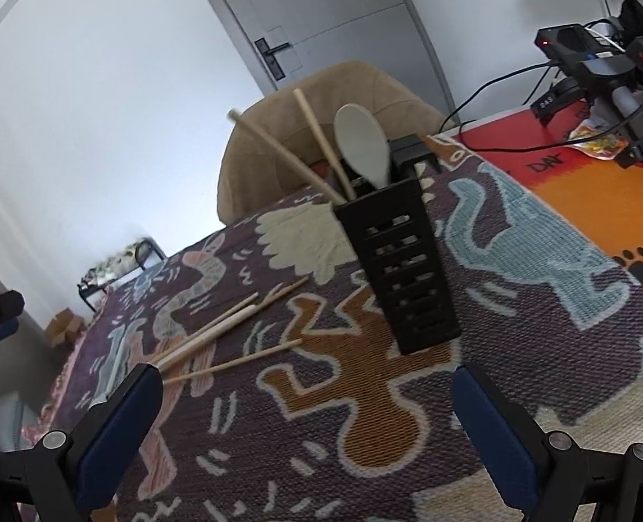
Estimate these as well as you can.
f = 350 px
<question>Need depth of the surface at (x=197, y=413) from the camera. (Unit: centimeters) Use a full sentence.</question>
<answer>The distance from the camera to the surface at (x=197, y=413) is 26.6 cm.</answer>
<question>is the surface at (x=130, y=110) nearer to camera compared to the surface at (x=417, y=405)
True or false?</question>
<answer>False</answer>
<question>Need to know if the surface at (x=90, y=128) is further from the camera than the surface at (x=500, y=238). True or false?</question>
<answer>True</answer>
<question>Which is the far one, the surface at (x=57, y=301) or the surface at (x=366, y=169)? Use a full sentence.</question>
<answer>As for the surface at (x=57, y=301) and the surface at (x=366, y=169), the farther away is the surface at (x=57, y=301).</answer>
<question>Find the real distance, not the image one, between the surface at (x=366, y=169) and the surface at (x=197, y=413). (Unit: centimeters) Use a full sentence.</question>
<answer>From the surface at (x=366, y=169) to the surface at (x=197, y=413) it is 23.8 cm.</answer>
